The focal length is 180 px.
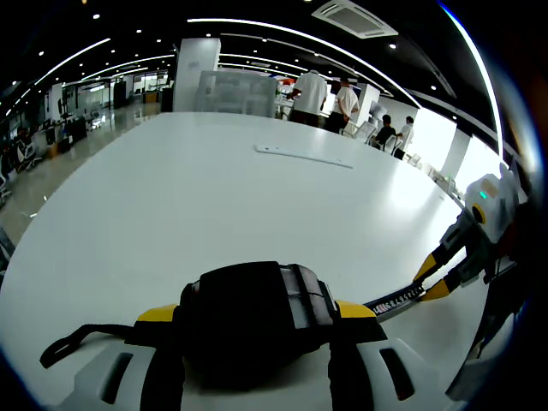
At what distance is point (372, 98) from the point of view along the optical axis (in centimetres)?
427.9

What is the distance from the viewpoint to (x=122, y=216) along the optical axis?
0.18 metres

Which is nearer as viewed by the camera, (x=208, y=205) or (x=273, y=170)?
(x=208, y=205)

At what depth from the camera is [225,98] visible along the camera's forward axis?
0.89 metres

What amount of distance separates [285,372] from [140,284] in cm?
14.1

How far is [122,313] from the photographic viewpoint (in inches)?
3.94

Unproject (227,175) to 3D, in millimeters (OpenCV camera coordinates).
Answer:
(-63, -72, 300)

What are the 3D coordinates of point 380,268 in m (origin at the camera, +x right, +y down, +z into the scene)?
(0.153, 0.067, 0.198)

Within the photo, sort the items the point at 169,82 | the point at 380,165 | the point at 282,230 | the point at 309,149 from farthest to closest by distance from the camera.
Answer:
the point at 169,82, the point at 380,165, the point at 309,149, the point at 282,230

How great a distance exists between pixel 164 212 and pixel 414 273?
36.6cm

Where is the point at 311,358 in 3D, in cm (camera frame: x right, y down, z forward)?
(3.7, 11.2, 10.9)

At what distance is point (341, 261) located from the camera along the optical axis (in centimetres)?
19.6

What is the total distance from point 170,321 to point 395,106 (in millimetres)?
7321

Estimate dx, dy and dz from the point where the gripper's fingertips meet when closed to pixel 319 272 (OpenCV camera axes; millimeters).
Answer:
(55, 0, 64)

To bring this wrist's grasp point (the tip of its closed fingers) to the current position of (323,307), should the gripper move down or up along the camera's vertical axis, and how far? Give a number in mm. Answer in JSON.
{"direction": "up", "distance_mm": 18}

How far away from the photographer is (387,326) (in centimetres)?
13.3

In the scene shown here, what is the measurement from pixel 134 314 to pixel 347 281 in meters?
0.21

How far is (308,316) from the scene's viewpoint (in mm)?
63

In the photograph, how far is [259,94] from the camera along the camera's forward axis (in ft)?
3.00

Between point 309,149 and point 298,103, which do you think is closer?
point 309,149

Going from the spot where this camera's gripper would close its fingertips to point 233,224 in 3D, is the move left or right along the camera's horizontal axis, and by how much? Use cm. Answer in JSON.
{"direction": "left", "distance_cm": 4.0}

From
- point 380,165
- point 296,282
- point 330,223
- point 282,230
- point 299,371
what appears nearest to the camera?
point 296,282

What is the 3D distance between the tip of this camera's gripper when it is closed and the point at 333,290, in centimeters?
8.4

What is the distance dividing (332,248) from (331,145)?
615 millimetres

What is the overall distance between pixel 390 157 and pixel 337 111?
2552mm

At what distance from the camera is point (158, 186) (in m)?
0.24

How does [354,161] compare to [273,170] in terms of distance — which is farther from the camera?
[354,161]
